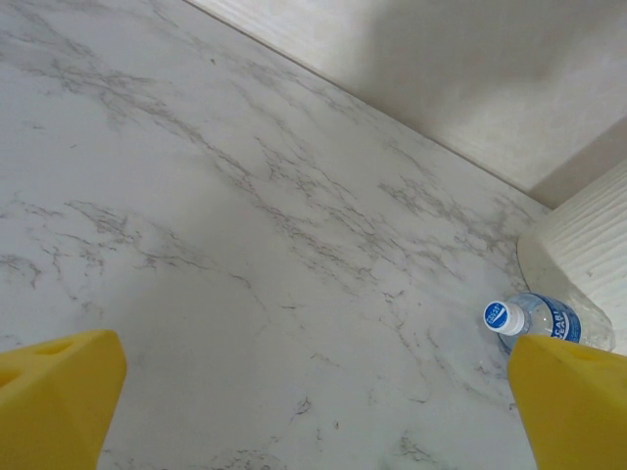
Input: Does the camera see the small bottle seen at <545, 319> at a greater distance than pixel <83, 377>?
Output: yes
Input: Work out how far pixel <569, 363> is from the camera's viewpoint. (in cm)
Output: 7.5 cm
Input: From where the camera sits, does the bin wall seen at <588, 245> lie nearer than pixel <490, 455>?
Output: no
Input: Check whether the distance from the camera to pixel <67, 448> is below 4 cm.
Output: no
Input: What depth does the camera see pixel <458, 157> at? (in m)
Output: 0.617 m
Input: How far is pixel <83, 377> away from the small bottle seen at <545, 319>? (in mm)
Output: 394 mm
